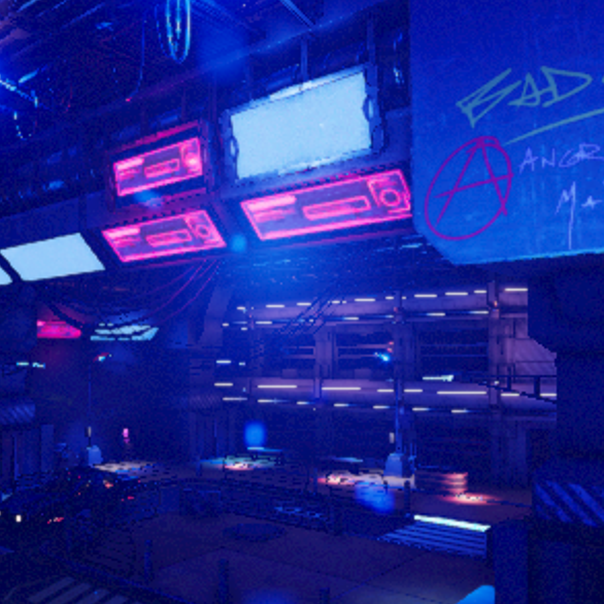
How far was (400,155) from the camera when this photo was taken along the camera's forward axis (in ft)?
39.6

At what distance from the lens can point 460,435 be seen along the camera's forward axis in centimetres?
3300

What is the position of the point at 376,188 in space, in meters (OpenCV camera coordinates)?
(1.35, -2.13, 12.82)

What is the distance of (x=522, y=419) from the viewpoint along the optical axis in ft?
100

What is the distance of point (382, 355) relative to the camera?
32.5 meters

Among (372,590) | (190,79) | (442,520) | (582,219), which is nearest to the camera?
(582,219)

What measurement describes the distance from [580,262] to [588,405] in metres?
3.05

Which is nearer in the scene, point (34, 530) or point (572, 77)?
point (572, 77)

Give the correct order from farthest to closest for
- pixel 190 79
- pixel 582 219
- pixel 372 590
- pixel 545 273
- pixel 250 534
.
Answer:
pixel 250 534, pixel 372 590, pixel 190 79, pixel 545 273, pixel 582 219

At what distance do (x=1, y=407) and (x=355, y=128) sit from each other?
23.1 m

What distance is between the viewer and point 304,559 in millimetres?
19038

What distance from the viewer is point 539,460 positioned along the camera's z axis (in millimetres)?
31368

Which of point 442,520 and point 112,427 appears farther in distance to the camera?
point 112,427

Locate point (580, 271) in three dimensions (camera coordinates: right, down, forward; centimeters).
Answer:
(483, -51, 1211)

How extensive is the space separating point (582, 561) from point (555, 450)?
68.7 feet

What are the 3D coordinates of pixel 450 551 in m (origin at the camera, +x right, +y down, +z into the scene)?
(4.56, 7.87, 20.90)

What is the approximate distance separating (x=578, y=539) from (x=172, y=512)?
1623 centimetres

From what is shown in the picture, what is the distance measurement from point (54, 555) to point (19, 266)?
9.08 m

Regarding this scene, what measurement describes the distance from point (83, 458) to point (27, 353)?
21.2 feet

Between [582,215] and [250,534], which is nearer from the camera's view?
[582,215]

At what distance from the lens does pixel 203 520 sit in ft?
76.7

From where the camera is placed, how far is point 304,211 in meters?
14.0

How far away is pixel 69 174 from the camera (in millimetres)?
18528
